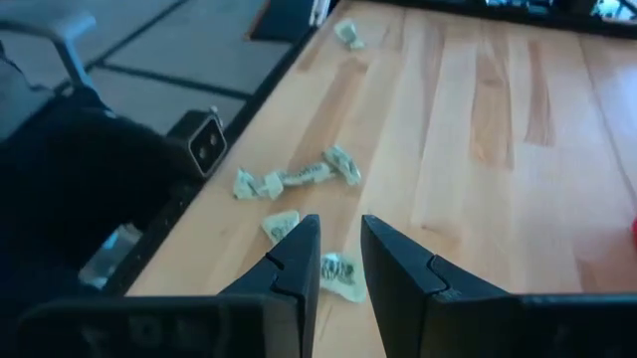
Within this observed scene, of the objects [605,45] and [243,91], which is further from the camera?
[243,91]

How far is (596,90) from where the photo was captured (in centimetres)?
39.2

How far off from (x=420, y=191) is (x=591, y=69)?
0.33 meters

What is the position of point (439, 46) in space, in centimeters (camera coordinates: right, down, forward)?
(17.6, -18.7, 46.1)

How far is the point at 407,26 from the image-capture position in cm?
49.9

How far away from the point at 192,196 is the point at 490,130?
0.31 metres

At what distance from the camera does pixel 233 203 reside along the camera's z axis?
0.29 meters

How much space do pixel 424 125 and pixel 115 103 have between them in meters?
1.79

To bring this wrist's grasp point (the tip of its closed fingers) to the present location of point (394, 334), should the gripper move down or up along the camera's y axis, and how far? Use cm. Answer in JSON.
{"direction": "down", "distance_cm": 2.0}

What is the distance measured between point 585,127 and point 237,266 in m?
0.39

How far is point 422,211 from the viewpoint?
0.28m

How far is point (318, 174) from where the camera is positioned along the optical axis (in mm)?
294

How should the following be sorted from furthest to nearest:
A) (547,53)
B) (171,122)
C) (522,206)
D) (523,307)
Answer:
(171,122) → (547,53) → (522,206) → (523,307)

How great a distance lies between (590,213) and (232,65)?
1.91m

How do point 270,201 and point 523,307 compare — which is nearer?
point 523,307

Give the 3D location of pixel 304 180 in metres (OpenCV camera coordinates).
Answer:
(-0.012, 0.003, 0.293)

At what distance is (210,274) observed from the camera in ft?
0.81

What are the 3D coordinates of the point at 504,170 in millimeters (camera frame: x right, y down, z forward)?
(181, -6, 311)

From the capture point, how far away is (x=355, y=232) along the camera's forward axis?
0.27 m

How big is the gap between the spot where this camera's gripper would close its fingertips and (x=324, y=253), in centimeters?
15.3

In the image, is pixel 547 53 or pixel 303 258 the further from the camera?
pixel 547 53

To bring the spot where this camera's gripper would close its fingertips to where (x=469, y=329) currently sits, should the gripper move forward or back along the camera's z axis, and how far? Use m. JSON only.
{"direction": "back", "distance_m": 0.060}

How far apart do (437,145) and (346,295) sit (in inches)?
7.34

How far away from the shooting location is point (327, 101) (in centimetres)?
38.0

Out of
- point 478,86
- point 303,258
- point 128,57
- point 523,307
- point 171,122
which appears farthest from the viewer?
point 128,57

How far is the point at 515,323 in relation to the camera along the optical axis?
0.130 feet

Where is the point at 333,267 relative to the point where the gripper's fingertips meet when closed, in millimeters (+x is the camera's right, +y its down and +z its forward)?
(2, 47, 127)
